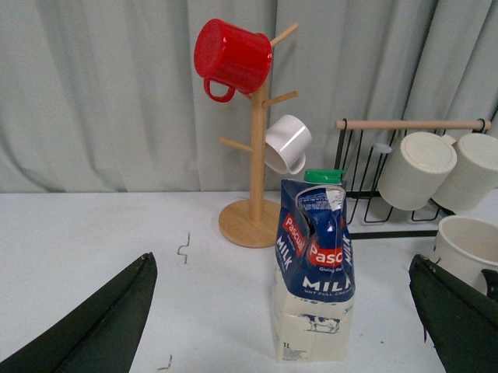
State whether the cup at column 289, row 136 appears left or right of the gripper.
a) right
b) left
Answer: a
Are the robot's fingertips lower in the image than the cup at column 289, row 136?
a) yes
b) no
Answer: a
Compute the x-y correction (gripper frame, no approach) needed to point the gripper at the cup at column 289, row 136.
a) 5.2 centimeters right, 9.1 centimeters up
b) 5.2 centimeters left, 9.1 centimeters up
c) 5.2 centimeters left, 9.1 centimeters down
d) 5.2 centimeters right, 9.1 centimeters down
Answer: d
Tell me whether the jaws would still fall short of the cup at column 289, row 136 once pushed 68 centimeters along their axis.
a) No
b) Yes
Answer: a
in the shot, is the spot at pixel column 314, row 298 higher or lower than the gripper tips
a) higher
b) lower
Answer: b
